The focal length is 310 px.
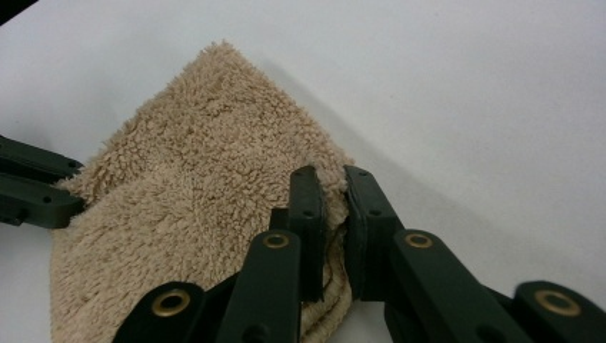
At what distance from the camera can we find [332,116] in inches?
5.63

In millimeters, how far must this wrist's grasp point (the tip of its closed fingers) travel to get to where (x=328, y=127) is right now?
40

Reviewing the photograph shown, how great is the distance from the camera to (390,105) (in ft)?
0.448

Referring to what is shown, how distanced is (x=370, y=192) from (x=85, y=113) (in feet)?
0.664

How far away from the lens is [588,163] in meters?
0.104

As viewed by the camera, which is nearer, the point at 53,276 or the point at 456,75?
the point at 53,276

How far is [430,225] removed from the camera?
10.9cm

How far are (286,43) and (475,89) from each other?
0.101 metres

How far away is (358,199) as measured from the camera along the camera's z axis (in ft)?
0.271

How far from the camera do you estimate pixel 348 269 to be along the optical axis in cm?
8.6

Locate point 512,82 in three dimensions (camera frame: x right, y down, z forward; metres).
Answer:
(0.086, -0.037, 0.125)

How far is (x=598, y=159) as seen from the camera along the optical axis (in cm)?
10.3

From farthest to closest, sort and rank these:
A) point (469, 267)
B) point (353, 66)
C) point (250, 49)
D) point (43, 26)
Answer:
point (43, 26), point (250, 49), point (353, 66), point (469, 267)

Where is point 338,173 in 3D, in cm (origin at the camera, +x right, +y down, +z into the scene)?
(1.1, 0.0, 9.8)

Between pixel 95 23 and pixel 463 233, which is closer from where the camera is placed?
pixel 463 233

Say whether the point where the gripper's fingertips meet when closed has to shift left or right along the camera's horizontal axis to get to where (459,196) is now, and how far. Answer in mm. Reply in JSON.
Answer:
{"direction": "right", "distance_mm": 47}

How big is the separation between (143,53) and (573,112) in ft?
0.789

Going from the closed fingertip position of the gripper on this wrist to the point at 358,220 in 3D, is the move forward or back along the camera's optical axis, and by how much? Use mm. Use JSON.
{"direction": "back", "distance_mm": 35}

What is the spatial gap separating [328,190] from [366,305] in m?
0.035

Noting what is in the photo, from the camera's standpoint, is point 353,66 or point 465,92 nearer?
point 465,92

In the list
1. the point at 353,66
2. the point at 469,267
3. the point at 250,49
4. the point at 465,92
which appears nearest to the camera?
the point at 469,267

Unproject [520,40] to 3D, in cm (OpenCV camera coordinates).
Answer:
(9.5, -5.7, 13.3)

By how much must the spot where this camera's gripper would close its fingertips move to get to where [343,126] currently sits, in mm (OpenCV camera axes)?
(10, -29, 26)

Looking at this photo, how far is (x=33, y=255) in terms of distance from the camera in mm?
155

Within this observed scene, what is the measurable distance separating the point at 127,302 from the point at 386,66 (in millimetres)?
141

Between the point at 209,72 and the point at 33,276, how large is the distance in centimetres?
13.1

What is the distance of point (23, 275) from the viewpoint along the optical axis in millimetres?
151
